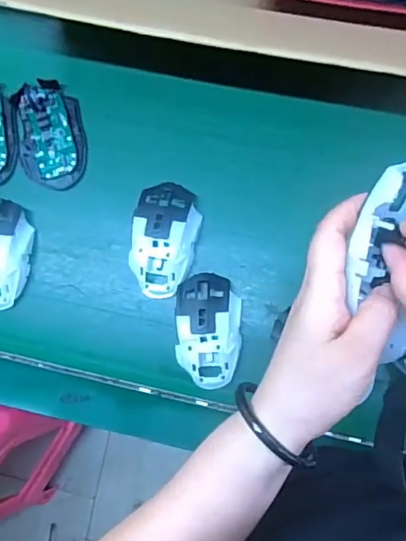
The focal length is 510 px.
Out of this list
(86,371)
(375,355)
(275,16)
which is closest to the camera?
(375,355)

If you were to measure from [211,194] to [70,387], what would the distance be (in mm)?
256

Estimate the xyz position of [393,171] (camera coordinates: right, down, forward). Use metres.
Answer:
(0.100, -0.051, 0.274)

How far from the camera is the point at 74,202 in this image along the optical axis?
1.873 ft

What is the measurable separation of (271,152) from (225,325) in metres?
0.189

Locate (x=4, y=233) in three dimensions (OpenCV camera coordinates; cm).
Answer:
(-20.7, -3.7, 54.5)

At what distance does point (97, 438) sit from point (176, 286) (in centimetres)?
93.3

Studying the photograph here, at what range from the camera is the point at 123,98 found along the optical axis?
58.1cm

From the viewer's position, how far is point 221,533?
27.7 centimetres

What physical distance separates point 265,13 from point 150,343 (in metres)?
0.339

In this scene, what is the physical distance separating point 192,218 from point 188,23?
179 mm

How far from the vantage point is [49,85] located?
0.583 metres

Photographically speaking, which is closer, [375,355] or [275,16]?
[375,355]

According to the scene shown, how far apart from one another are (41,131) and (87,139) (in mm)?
50

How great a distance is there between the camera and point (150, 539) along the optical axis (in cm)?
27.9

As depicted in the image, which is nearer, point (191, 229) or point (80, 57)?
point (191, 229)

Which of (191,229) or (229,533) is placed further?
(191,229)

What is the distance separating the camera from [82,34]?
0.600 m

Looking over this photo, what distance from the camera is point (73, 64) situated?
1.963 feet

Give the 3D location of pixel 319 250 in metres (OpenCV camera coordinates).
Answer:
(0.064, -0.010, 0.282)

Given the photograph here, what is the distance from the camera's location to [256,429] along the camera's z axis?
26.4cm

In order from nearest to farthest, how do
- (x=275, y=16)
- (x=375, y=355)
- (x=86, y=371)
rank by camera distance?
(x=375, y=355), (x=275, y=16), (x=86, y=371)

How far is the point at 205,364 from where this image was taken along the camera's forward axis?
51.2cm
